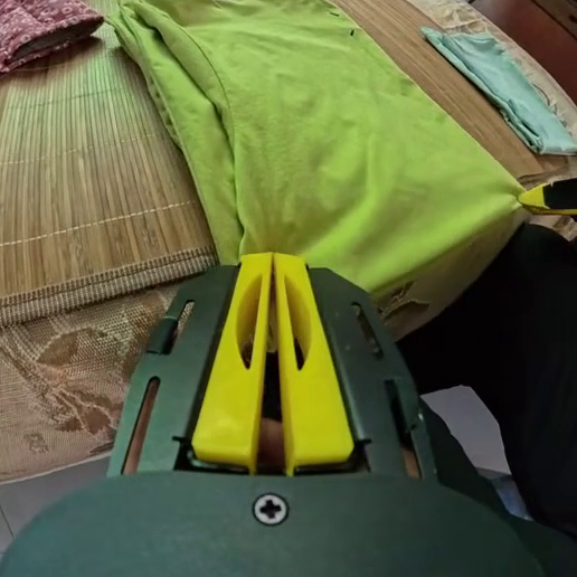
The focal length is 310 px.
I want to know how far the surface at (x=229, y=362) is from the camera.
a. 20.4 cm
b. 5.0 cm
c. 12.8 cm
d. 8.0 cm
d
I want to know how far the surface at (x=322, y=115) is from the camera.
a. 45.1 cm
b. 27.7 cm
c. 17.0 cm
b
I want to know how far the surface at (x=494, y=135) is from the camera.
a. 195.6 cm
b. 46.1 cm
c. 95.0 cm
b
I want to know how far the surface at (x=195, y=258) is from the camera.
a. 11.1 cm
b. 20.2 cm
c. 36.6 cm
b
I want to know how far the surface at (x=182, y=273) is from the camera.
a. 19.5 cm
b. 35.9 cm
a
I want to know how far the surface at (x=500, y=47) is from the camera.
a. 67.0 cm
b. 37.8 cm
a
